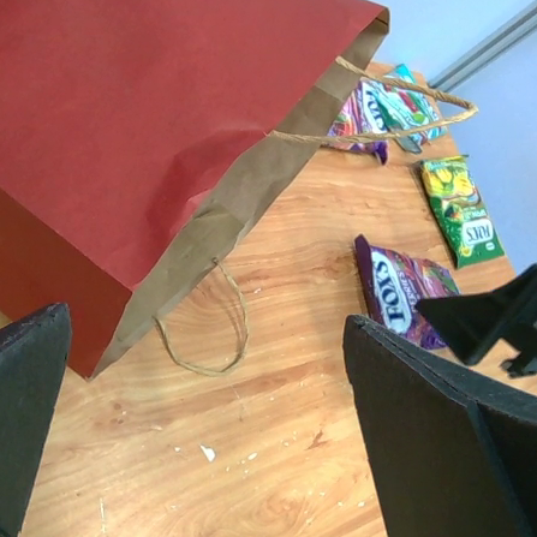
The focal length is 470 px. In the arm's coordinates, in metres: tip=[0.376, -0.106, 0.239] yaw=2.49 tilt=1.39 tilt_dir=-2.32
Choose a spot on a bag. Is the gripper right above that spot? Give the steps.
Bag: pixel (55, 112)
Going straight down, the gripper lands at: (51, 420)
Gap right in the image: about -0.054 m
Gap up in the image: about 0.121 m
Image right, in the arm's axes = (cos(yaw), sin(yaw)) = (cos(2.49), sin(2.49)) = (-0.795, 0.606)
Image up, in the arm's axes = (-sin(yaw), cos(yaw)) = (-0.606, -0.795)
Move = gap right * image right + gap up * image up = -0.054 * (-0.795, 0.606) + 0.121 * (-0.606, -0.795) = (-0.030, -0.129) m
Target = tip + move = (0.376, -0.106) + (-0.030, -0.129) = (0.346, -0.235) m
Length of the move = sqrt((-0.030)^2 + (-0.129)^2) = 0.132 m
Lined up (within 0.02 m)? 0.132 >= 0.02, so no
